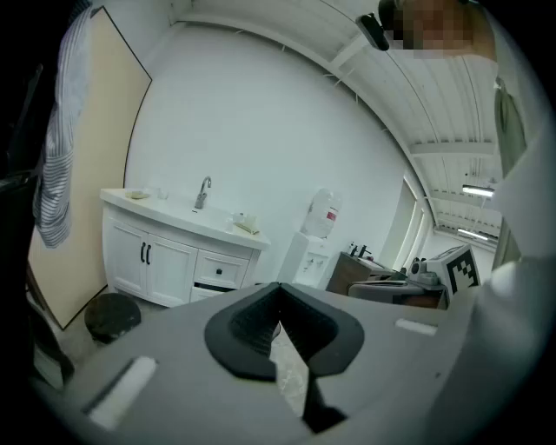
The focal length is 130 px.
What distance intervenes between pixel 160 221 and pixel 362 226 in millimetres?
2040

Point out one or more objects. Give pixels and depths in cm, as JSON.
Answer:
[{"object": "faucet", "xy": [202, 194], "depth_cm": 88.3}, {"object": "white sink cabinet", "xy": [165, 262], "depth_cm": 57.8}]

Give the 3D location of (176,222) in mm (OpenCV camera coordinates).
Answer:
(-481, 6, 534)

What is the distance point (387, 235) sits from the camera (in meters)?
1.919

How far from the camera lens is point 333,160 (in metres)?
1.270

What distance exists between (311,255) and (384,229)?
1670 mm

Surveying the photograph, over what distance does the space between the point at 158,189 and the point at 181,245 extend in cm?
59.5

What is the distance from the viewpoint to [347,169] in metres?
1.345

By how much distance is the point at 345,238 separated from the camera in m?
1.538

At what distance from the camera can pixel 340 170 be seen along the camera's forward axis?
1.320 m

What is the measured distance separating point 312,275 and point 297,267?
188mm

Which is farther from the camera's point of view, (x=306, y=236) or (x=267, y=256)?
(x=267, y=256)

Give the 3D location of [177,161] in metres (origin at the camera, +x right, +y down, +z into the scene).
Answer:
(-0.811, -0.490, 0.854)

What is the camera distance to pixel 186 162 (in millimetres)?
879

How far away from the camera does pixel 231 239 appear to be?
638 mm

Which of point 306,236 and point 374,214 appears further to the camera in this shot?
point 374,214

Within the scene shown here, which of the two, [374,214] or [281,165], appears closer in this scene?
[281,165]

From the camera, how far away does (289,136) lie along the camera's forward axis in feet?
3.572
